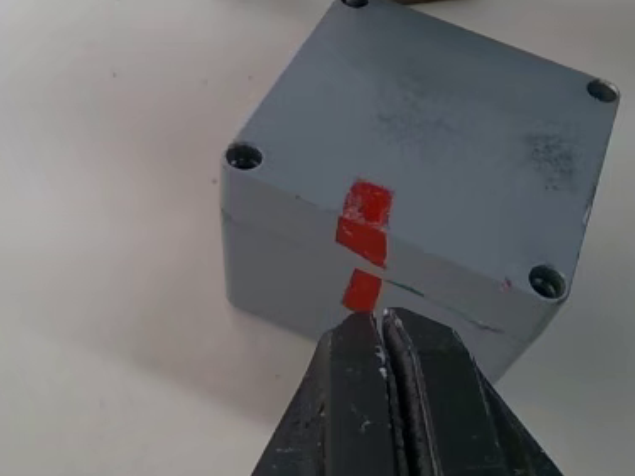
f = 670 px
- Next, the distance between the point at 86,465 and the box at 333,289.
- 7.3 cm.
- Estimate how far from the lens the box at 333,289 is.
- 15.4 cm.
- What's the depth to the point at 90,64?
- 24.0 cm.
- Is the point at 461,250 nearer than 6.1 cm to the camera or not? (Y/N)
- N.
